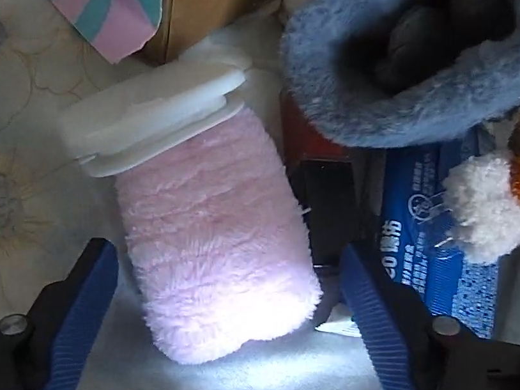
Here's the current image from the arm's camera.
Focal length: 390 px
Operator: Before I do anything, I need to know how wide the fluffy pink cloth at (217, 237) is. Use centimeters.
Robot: 4.9cm
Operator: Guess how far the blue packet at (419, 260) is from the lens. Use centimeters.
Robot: Estimated at 11.8cm.
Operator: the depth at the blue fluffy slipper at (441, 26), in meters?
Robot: Approximately 0.114m.
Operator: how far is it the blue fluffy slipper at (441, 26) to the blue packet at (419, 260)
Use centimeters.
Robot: Roughly 7.9cm in a straight line.
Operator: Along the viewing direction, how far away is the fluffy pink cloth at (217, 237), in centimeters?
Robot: Around 10.2cm.
